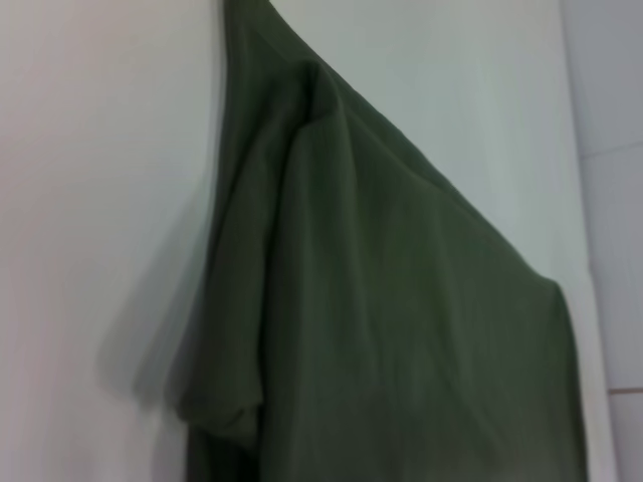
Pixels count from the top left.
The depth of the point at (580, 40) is 104.0 cm.
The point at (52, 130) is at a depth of 19.0 cm.
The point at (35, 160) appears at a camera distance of 18.4 cm.
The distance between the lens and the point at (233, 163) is 25.1 cm.
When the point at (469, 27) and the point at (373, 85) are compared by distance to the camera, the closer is the point at (373, 85).
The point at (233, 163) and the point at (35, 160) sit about 8.4 cm from each other.
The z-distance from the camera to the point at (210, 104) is 25.5 cm.
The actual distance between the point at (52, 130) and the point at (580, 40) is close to 104.6 cm.
